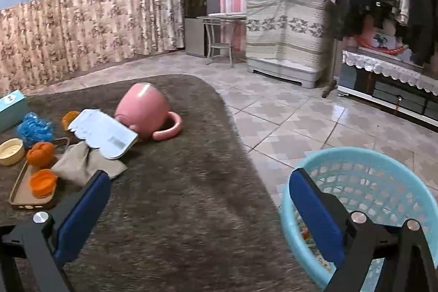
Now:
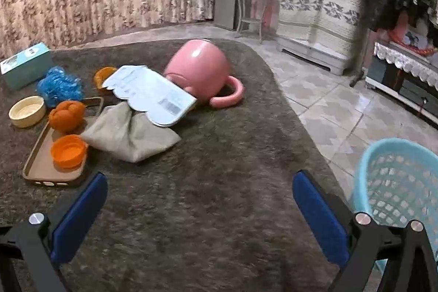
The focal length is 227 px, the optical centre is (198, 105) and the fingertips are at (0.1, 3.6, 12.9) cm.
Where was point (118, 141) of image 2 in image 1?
[77, 172]
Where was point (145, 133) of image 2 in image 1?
[98, 165]
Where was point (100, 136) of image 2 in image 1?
[64, 169]
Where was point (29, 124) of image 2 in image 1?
[12, 162]
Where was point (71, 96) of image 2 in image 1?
[43, 138]
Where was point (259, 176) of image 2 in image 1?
[189, 193]
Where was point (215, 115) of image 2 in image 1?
[157, 146]
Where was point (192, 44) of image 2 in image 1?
[137, 88]
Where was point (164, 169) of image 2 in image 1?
[114, 192]
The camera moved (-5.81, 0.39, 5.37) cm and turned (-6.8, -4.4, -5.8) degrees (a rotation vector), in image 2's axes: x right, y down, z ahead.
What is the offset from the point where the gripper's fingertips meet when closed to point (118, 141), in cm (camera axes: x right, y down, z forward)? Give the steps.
Same point in image 1: (77, 172)
Lens distortion: too large to triangulate
Depth ~ 20.2 cm
Right of the camera ~ -7.5 cm
Down from the camera ~ 3.4 cm
From the fingertips = (right, down, depth) - fingertips = (-7.5, 3.4, 20.2) - (0.1, 3.6, 12.9) = (-7.6, -0.2, 7.3) cm
Would the fingertips close on that exact spot? no
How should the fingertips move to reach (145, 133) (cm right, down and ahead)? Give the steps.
Same point in image 1: (98, 165)
Lens distortion: too large to triangulate
Depth ~ 22.5 cm
Right of the camera ~ -5.4 cm
Down from the camera ~ 2.9 cm
From the fingertips = (right, down, depth) - fingertips = (-5.4, 2.9, 22.5) - (0.1, 3.6, 12.9) = (-5.5, -0.7, 9.6) cm
Would the fingertips close on that exact spot? no
